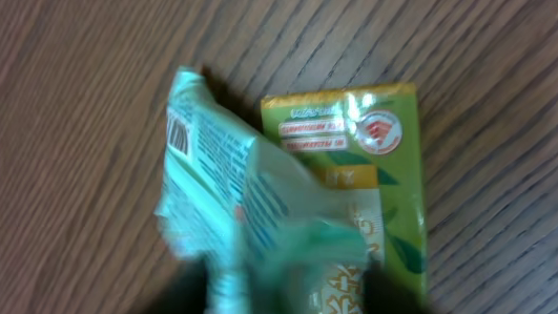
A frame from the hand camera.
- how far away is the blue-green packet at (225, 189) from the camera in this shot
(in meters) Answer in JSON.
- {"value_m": 0.115}
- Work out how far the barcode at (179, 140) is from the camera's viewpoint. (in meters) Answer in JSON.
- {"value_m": 0.147}
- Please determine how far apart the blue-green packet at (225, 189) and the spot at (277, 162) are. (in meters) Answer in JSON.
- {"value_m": 0.020}
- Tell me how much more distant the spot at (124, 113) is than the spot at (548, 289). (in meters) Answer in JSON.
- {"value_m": 0.050}
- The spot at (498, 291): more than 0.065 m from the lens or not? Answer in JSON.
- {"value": true}
